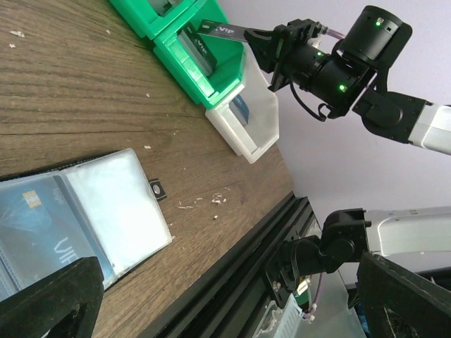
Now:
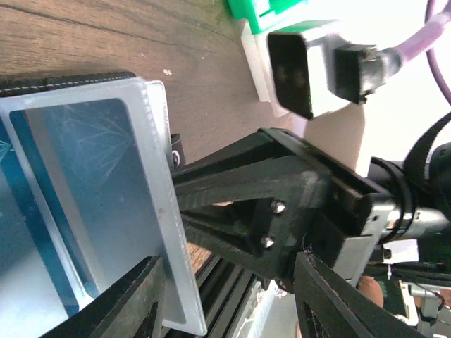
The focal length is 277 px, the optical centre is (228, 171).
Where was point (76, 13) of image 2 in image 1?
[86, 128]
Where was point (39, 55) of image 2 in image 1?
[70, 151]
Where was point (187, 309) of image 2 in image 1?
[152, 251]
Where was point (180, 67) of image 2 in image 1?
[156, 143]
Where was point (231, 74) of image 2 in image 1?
[203, 139]
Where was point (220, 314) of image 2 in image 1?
[230, 320]
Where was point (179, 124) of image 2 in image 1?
[161, 177]
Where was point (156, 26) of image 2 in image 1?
[135, 123]
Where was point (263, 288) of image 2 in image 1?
[278, 306]
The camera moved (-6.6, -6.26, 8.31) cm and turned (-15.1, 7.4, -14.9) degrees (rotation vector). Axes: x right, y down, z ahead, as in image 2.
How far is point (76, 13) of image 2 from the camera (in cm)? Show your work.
In image 1: (86, 128)
Lens distortion: small
Without the rotation = (86, 128) rotated by (15.1, -7.4, 14.9) degrees = (49, -7)
Shift in x = 49 - 76 = -27 px
Pixels from centre = 49 - 228 = -179 px
Depth = (focal length * move right - pixels from centre * move ahead) / shift = (277 * (-6.6) - (-179) * 8.31) / (-27) = (-1828.2 - (-1487.49)) / (-27) = -340.71 / (-27) = 12.6 cm
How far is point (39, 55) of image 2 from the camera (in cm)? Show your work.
In image 1: (70, 151)
Lens distortion: small
Without the rotation = (70, 151) rotated by (15.1, -7.4, 14.9) degrees = (26, 16)
Shift in y = 16 - 55 = -39 px
Pixels from centre = 16 - 171 = -155 px
Depth = (focal length * move down - pixels from centre * move ahead) / shift = (277 * (-6.26) - (-155) * 8.31) / (-39) = (-1734.02 - (-1288.05)) / (-39) = -445.97 / (-39) = 11.4 cm
